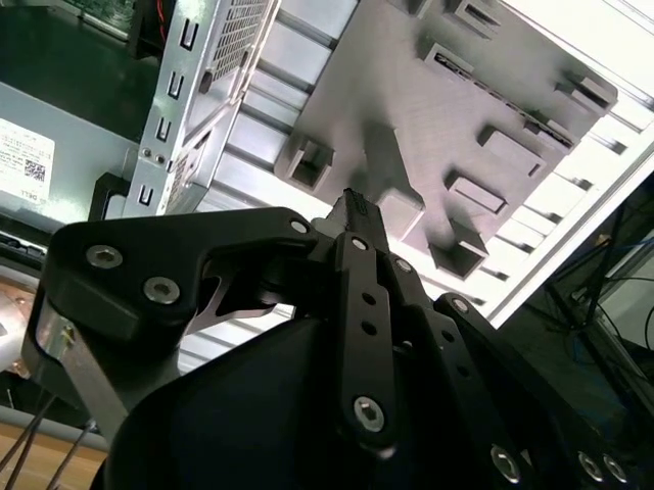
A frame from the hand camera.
- Depth estimate for pixel (102,192), please.
(A) 29.7 centimeters
(B) 20.6 centimeters
- B
- is pixel (262,119) nearer to camera compared to pixel (539,292)
(A) Yes
(B) No
- A
- how far is it pixel (459,303) to pixel (102,192)
(A) 31.6 centimeters
(B) 18.2 centimeters
- B
